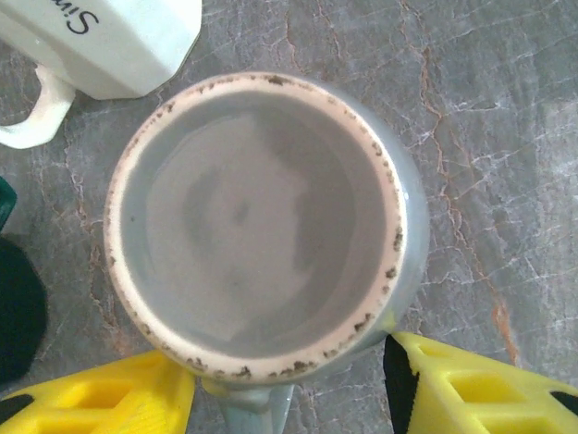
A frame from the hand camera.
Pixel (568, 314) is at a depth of 5.6 inches.
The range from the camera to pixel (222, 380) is 2.5 inches.
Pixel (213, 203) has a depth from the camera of 2.8 inches.
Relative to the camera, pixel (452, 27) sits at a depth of 6.2 inches.
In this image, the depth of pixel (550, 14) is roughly 5.9 inches.
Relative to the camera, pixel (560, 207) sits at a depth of 5.7 inches.
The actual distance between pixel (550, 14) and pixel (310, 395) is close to 7.4 inches.
